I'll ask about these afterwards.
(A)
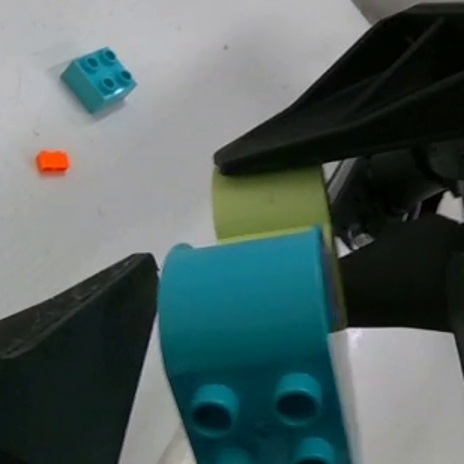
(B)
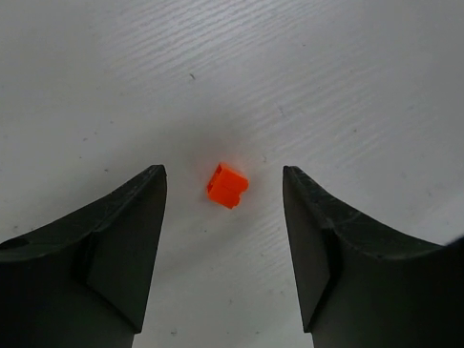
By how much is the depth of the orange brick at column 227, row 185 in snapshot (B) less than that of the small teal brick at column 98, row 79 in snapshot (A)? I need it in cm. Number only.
19.6
